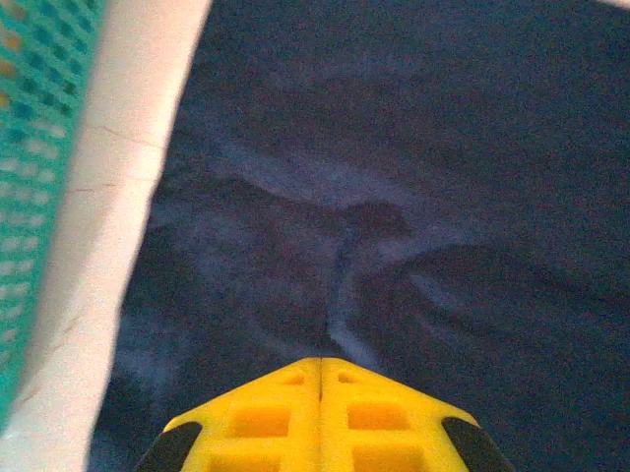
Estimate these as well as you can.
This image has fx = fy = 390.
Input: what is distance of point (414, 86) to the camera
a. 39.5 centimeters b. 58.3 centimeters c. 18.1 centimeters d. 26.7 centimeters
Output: c
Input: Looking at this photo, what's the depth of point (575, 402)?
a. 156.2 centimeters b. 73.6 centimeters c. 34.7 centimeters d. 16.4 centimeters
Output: d
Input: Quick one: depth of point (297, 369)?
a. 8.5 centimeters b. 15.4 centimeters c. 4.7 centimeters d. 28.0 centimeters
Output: a
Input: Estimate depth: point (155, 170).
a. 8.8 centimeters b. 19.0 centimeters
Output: b
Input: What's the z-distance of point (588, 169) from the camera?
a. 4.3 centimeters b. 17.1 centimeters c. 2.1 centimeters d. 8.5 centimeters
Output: b
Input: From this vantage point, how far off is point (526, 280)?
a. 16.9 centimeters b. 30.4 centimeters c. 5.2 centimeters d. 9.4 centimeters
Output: a
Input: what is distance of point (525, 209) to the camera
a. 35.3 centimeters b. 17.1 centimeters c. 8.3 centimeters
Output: b
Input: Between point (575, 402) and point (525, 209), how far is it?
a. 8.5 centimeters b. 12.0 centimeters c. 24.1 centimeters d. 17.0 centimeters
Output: a
